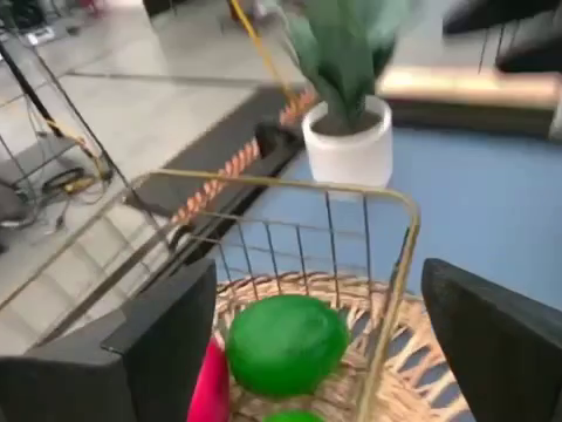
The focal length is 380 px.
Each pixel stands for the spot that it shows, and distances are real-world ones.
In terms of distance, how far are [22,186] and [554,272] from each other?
2.765 m

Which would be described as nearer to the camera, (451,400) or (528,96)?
(451,400)

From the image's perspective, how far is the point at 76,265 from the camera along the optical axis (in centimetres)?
175.8

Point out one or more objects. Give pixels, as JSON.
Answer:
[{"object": "basket", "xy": [293, 235]}]

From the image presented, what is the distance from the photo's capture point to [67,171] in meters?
2.475

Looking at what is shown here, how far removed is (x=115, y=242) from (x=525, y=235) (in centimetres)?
181.1

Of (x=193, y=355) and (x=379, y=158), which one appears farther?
(x=379, y=158)

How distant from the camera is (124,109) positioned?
316.8cm

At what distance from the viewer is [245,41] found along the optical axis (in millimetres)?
3781

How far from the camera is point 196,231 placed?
42.5 centimetres

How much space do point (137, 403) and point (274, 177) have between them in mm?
431

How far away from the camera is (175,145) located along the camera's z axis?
2479 millimetres

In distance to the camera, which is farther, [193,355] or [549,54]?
[549,54]

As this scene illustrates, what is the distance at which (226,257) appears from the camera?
0.399 metres

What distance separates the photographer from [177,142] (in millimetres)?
2515

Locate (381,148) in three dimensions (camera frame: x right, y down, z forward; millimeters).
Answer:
(101, -63, 384)

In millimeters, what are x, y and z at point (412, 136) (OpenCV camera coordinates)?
(170, -96, 488)

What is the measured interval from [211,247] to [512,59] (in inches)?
12.97
